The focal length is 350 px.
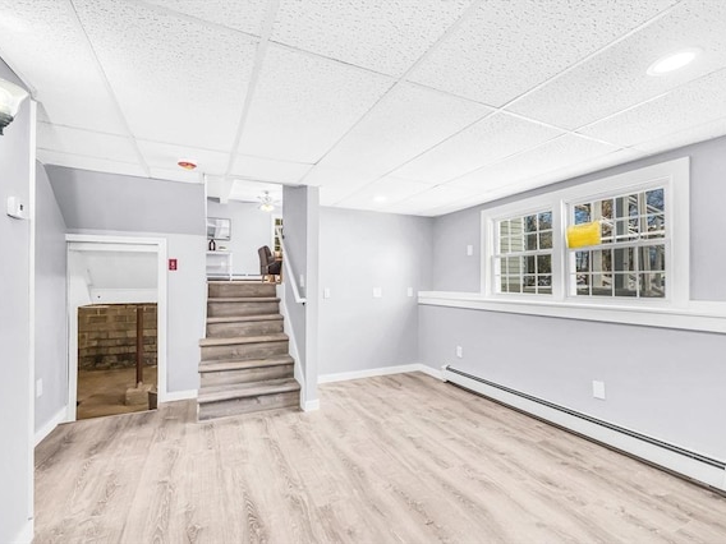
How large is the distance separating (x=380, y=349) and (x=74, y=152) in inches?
155

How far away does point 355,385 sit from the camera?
4453mm

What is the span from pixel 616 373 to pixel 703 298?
2.69 ft

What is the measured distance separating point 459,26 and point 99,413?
5444 mm

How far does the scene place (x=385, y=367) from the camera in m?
4.95

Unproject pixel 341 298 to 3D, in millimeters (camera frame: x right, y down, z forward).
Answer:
(-286, 354, 4690)

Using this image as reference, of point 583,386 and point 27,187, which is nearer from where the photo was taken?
point 27,187

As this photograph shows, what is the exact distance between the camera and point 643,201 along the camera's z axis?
2.90 metres

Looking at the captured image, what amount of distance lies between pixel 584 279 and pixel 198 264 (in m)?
4.04

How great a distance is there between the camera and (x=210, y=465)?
8.20 feet

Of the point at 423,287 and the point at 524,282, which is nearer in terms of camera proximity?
the point at 524,282

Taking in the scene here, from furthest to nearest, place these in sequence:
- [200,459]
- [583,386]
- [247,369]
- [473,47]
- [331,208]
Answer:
1. [331,208]
2. [247,369]
3. [583,386]
4. [200,459]
5. [473,47]

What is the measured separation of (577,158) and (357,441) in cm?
293

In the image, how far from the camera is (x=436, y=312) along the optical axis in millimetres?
4891

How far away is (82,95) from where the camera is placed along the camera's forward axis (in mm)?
1857

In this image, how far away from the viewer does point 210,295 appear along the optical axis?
171 inches

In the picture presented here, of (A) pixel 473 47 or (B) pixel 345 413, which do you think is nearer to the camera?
(A) pixel 473 47

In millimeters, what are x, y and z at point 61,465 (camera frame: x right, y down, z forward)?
(-2164, 1392, 2480)

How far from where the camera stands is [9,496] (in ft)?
5.23

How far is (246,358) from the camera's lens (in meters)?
3.84

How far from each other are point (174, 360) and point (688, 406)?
4.54 meters

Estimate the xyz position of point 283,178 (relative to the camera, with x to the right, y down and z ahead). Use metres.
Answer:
(-0.80, -0.94, 3.45)

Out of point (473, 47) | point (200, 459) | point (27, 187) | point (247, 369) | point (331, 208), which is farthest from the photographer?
point (331, 208)
